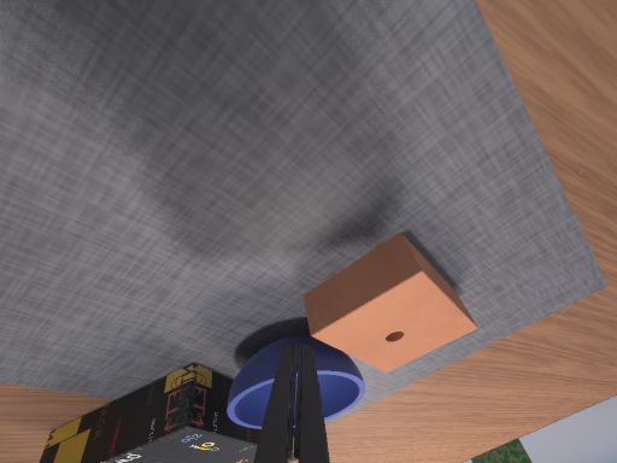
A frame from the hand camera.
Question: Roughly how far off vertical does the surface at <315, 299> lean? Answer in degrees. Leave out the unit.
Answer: 0

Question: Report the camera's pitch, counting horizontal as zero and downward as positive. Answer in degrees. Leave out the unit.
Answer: 47

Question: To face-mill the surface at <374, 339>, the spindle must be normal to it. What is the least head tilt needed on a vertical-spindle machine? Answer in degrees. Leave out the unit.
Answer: 0

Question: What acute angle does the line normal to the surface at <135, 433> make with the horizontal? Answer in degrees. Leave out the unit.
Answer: 0

